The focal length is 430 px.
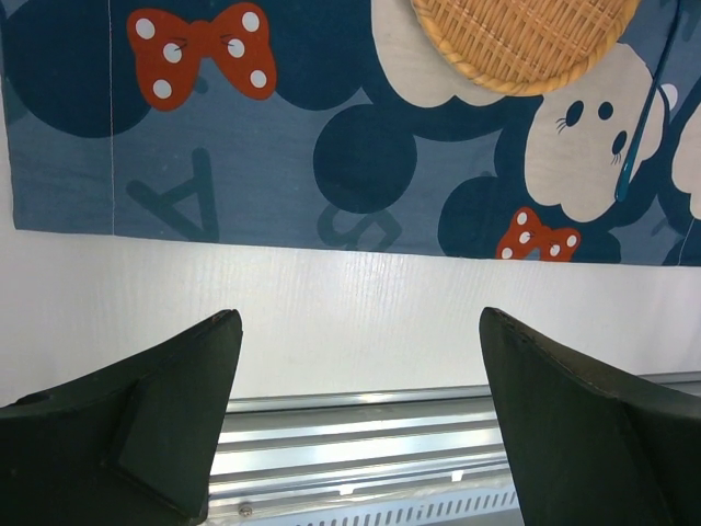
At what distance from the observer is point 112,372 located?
0.089 metres

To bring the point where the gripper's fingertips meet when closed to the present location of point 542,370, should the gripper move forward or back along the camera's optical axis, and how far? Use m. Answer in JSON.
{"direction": "back", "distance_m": 0.052}

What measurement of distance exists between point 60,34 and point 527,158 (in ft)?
0.993

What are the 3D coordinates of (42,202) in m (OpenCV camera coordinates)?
(-0.177, -0.035, 0.238)

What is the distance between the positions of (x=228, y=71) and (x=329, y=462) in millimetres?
309

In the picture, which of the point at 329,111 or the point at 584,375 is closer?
the point at 584,375

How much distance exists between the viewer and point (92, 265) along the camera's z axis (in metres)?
0.258

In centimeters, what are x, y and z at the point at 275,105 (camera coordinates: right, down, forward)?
(-4.9, -9.6, 25.8)

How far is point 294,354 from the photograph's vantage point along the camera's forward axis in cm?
32.1

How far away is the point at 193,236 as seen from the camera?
26.9cm

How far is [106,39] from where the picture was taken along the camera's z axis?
22.3 centimetres

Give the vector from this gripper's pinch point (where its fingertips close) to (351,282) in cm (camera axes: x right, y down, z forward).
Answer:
(-0.5, -0.6, 16.5)

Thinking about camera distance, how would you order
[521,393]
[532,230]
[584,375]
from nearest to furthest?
[584,375] → [521,393] → [532,230]

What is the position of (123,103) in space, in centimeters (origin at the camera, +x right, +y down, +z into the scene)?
(-12.9, -8.9, 23.4)

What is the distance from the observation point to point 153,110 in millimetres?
240

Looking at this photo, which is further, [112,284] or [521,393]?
[112,284]

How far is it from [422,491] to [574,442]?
0.371 m

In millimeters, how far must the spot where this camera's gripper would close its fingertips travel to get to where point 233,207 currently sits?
155

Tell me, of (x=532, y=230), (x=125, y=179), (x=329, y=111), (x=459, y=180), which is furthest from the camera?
(x=532, y=230)

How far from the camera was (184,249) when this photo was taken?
0.271 m

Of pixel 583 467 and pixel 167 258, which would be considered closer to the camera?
pixel 583 467

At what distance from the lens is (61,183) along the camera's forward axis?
23.8 cm

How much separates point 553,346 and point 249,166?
0.213m

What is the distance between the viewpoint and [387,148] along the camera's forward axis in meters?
0.288

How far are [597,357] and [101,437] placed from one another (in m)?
0.456

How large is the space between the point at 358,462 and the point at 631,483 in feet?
1.116

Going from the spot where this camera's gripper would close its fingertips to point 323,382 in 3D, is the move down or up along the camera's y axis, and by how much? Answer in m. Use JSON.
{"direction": "down", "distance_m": 0.075}
